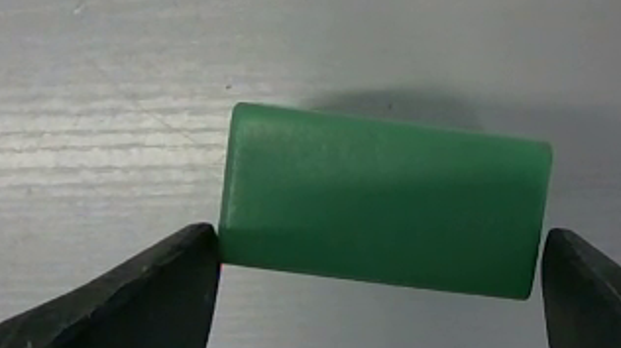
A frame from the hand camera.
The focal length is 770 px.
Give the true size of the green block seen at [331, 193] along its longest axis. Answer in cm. 6.0
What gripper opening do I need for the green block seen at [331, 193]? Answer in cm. 3.0
